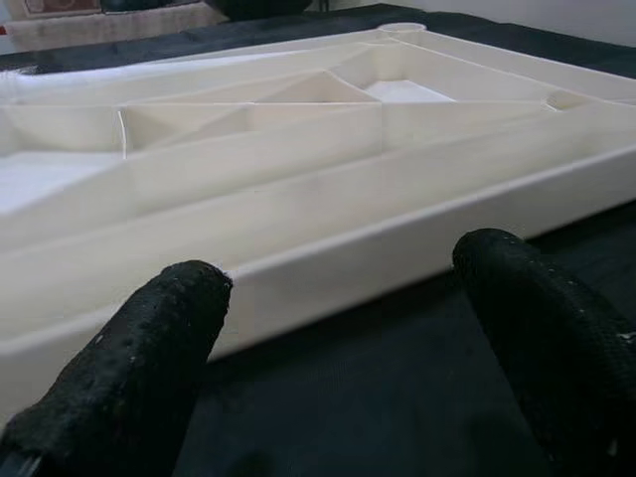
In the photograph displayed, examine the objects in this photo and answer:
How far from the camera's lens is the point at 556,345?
0.220 feet

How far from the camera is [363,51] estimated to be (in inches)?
13.61

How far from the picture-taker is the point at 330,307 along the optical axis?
0.511ft

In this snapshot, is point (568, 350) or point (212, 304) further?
point (212, 304)

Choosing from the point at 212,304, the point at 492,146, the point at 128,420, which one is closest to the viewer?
the point at 128,420

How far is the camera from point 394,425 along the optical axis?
0.132 m

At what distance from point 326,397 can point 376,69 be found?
307 mm

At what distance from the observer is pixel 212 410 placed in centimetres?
14.1

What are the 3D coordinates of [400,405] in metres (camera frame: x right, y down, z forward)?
(0.029, 0.058, 0.138)

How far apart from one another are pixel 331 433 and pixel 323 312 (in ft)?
0.141

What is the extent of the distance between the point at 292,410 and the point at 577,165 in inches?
5.91

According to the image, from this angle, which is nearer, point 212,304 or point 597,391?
point 597,391

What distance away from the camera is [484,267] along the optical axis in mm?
88

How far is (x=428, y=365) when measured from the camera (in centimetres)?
14.8

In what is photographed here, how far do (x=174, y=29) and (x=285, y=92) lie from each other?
874 mm

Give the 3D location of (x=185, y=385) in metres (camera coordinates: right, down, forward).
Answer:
(-0.025, 0.027, 0.075)

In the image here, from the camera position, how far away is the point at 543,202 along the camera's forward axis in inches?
6.51

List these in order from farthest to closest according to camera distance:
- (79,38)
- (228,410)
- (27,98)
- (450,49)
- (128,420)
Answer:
1. (79,38)
2. (450,49)
3. (27,98)
4. (228,410)
5. (128,420)

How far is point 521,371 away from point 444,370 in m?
0.074

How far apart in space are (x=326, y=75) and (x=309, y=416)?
0.809ft

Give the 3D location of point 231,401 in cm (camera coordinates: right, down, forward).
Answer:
(-3.1, 5.8, 14.3)

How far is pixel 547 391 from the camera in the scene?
7.0 centimetres

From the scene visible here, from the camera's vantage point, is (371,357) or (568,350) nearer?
(568,350)
